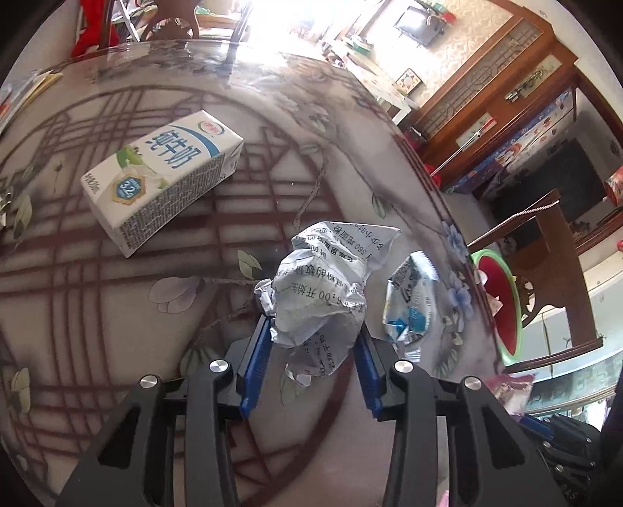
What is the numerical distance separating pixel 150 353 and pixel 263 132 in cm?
22.2

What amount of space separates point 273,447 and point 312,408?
38 millimetres

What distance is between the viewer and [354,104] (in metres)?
0.35

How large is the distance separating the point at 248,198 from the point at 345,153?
0.485ft

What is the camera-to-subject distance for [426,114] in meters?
1.94

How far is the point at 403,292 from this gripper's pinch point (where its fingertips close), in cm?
7.9

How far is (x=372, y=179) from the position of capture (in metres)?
0.26

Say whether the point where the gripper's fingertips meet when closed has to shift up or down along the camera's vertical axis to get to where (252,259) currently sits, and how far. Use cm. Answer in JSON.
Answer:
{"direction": "up", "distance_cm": 3.7}

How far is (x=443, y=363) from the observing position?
20.0 centimetres

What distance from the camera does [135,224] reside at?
105 millimetres

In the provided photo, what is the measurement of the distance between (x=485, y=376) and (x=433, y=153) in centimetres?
236.1

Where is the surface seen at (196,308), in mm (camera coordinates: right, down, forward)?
(-70, 27, 131)

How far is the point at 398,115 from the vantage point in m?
1.73

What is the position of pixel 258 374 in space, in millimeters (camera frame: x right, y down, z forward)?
(-20, 42, 83)

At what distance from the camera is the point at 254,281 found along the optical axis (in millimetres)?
155

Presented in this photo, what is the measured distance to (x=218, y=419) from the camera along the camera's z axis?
53 millimetres

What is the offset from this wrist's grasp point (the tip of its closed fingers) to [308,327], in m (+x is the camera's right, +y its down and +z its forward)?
(-0.001, -0.009, -0.038)

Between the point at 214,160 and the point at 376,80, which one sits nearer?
the point at 214,160

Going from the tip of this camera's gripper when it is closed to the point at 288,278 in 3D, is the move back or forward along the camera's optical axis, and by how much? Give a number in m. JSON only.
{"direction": "back", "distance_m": 0.036}

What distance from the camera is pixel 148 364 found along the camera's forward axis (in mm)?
105

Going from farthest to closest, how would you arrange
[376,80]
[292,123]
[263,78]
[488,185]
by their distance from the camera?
[488,185] > [376,80] > [263,78] > [292,123]

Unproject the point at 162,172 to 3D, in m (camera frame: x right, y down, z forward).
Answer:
(-0.087, -0.052, 0.113)

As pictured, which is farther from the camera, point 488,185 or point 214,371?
point 488,185

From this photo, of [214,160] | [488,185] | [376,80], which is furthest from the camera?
[488,185]

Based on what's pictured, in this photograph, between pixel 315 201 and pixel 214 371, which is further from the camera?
pixel 315 201

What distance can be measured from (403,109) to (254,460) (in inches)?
89.36

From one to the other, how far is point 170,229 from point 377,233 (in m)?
0.13
